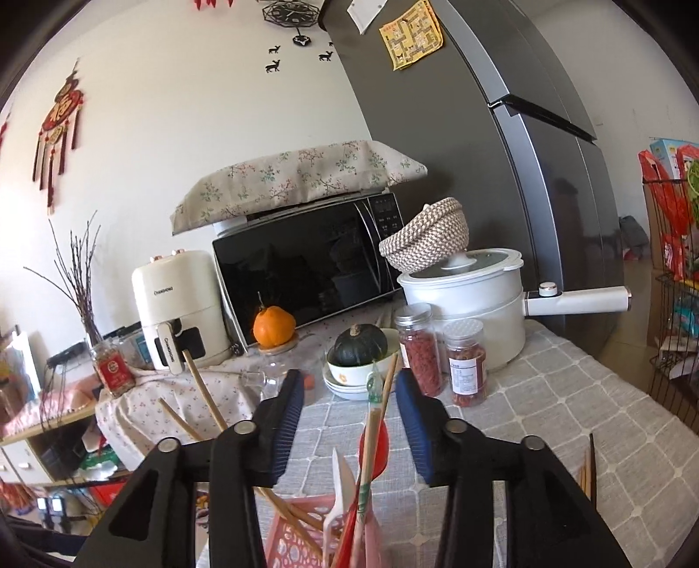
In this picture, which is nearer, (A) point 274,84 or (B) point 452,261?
(B) point 452,261

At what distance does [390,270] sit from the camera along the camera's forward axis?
63.9cm

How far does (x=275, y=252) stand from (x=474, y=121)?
563mm

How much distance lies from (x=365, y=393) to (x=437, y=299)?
0.620ft

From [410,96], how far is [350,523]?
0.929m

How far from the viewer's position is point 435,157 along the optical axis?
0.655m

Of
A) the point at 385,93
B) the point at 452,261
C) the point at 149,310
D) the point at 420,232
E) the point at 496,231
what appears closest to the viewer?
the point at 420,232

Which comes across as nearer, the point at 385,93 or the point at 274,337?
the point at 274,337

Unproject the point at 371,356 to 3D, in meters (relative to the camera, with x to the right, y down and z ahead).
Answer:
(0.035, 0.082, 0.450)

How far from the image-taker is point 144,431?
1.493 ft

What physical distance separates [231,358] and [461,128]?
819 mm

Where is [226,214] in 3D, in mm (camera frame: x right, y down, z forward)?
(-242, -180, 459)

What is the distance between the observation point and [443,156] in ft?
2.059

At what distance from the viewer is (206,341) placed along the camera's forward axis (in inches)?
22.34

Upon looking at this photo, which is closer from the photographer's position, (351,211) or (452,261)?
(452,261)

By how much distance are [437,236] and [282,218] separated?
32.1 centimetres

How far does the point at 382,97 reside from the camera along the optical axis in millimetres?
714

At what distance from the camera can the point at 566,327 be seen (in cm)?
47.1

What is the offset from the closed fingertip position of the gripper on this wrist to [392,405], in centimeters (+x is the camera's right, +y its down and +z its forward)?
(6.6, 12.2, 28.3)

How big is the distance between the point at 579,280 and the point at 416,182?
0.564m

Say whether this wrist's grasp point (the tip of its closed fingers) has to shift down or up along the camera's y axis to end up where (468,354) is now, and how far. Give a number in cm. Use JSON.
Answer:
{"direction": "down", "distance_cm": 2.5}

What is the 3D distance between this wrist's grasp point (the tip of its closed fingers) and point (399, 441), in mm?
252

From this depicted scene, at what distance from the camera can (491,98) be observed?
0.401 meters

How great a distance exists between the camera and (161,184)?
0.669 metres

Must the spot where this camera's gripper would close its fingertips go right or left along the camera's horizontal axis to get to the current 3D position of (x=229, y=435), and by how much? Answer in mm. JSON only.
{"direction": "left", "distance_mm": 38}

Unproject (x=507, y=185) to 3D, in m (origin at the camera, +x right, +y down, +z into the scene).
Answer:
(0.354, -0.275, 0.490)

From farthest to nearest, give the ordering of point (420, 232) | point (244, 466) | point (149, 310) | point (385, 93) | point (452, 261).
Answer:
point (385, 93)
point (149, 310)
point (452, 261)
point (420, 232)
point (244, 466)
